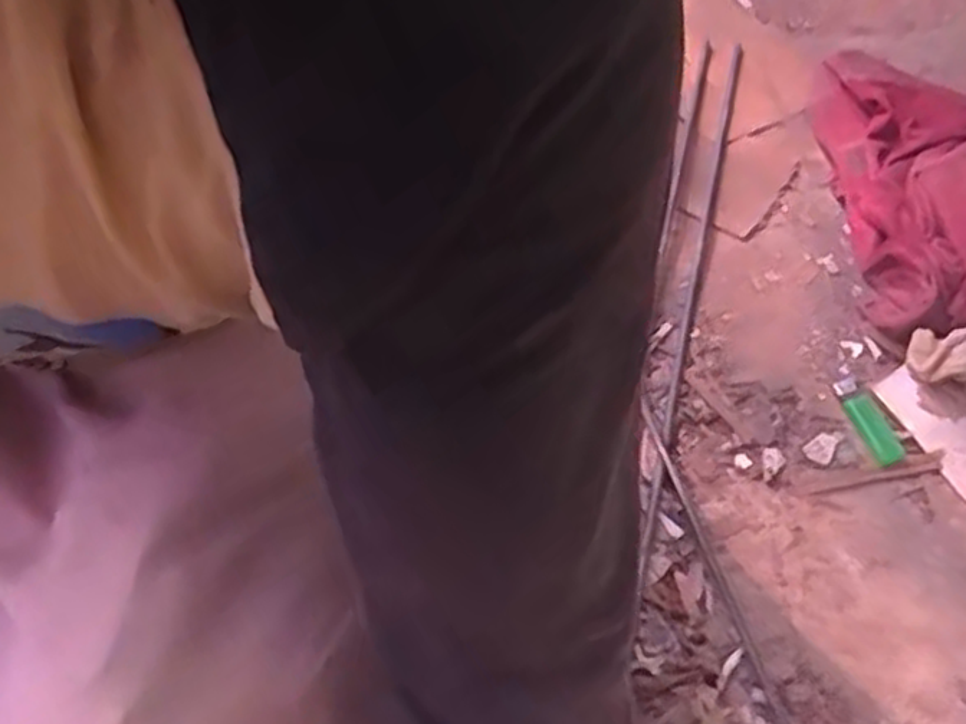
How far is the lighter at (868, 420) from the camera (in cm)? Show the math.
Edges: (842, 378), (896, 463)
True size ~ 8.3 cm
Size in pixels = sqrt((896 - 842)**2 + (463 - 378)**2) = 101 px
Focal length ~ 960 px
Depth = focal length * true size / size in pixels = 960 * 8.3 / 101 = 78.9 cm
